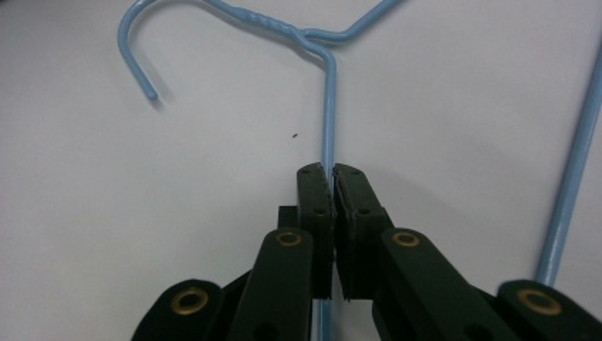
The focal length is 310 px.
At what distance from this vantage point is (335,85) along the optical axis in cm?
12.9

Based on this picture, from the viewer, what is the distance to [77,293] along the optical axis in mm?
114

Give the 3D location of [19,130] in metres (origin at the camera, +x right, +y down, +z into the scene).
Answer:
(-0.127, -0.018, 0.138)

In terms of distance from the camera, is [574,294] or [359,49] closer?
[574,294]

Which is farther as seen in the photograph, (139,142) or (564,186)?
(139,142)

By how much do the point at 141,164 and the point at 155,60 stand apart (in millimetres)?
51

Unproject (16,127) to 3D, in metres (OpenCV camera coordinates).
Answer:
(-0.128, -0.019, 0.139)

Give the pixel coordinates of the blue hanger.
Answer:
(330, 115)

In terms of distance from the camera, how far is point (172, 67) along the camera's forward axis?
0.140m

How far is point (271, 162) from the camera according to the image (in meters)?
0.122

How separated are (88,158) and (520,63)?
0.183 m

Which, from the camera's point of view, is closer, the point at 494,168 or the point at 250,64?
the point at 494,168

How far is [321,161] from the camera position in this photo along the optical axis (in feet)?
0.395

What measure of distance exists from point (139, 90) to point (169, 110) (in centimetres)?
1.9

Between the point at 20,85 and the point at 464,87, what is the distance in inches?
7.88

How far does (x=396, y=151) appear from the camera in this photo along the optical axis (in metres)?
0.118

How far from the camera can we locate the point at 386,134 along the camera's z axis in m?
0.121

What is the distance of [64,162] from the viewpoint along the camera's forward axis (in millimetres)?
131
